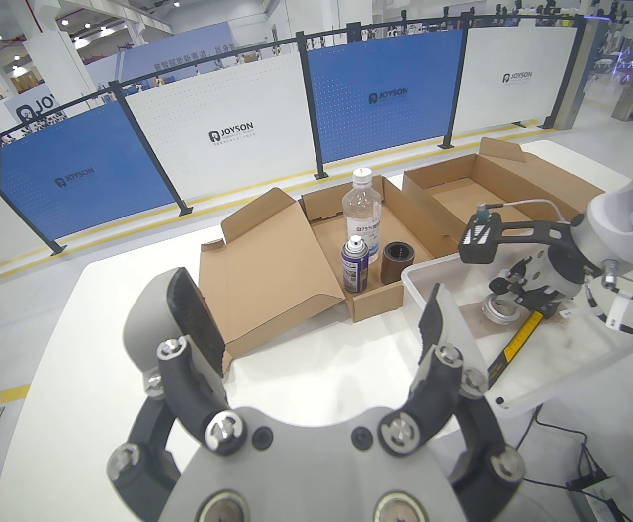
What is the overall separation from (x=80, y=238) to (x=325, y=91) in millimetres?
2990

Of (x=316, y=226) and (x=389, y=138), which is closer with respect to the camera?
(x=316, y=226)

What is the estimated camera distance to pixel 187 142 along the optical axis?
2.115 meters

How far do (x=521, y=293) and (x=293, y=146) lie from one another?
7.994ft

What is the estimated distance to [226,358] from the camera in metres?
0.373

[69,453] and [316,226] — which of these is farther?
[316,226]

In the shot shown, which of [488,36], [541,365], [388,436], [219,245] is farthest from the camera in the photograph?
[488,36]

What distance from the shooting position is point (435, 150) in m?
2.502

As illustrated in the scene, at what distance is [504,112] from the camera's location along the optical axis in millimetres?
2456

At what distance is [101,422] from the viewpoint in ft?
1.119

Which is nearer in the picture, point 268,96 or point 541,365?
point 541,365

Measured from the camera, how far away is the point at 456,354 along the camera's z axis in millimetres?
79

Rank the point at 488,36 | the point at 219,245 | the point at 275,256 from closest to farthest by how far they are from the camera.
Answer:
1. the point at 275,256
2. the point at 219,245
3. the point at 488,36

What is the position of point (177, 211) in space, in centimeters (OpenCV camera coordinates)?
(-143.2, -64.0, 248.7)

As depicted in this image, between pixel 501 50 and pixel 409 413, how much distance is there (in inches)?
134.14

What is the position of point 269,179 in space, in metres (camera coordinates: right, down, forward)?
(-0.448, -0.979, 2.519)

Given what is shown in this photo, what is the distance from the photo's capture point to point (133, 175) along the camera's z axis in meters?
2.191

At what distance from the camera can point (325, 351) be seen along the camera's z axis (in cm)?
37.2

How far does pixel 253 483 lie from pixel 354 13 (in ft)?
11.432

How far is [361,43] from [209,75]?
50.31 inches

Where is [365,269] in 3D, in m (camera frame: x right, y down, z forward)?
(0.091, -0.002, 0.399)

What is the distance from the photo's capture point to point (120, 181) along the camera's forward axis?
2195mm

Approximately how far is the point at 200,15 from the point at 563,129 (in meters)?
4.234
